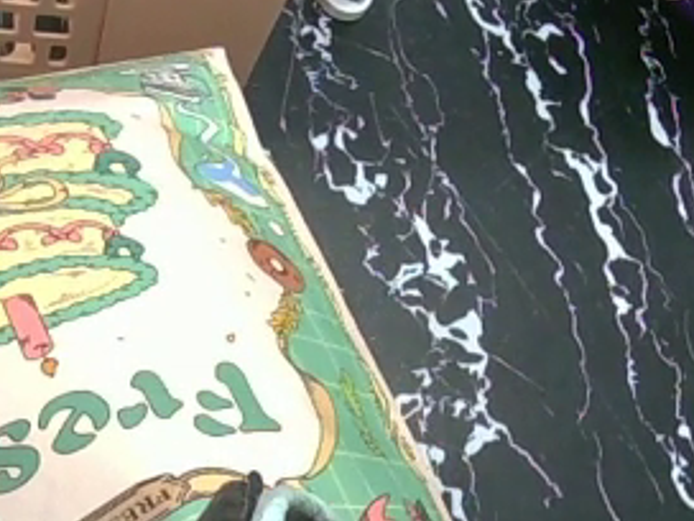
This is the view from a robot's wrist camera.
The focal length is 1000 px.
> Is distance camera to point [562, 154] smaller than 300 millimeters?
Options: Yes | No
No
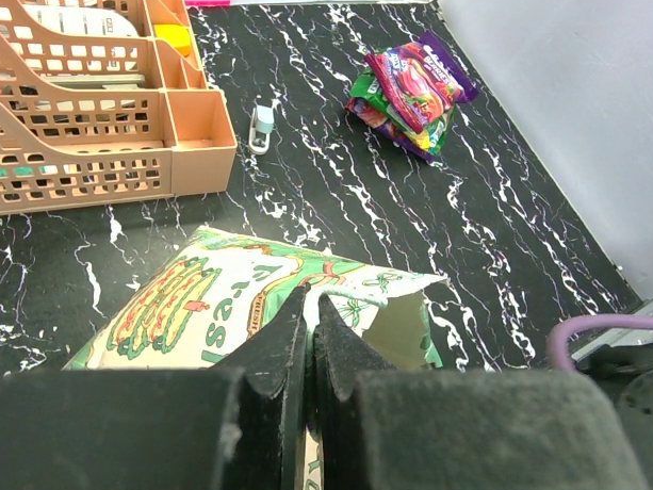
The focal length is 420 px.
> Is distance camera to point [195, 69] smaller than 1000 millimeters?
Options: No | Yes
Yes
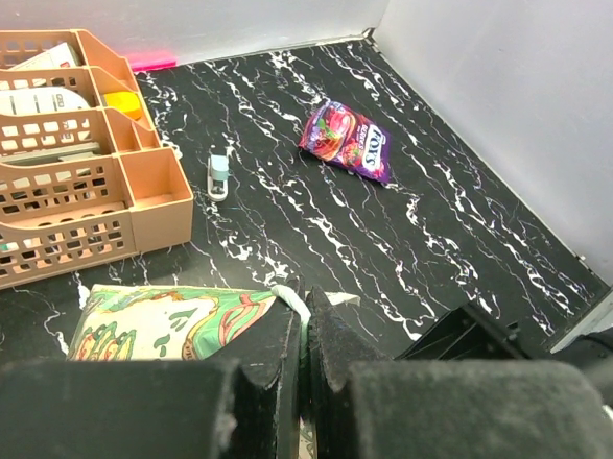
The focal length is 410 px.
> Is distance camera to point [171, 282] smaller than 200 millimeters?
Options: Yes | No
No
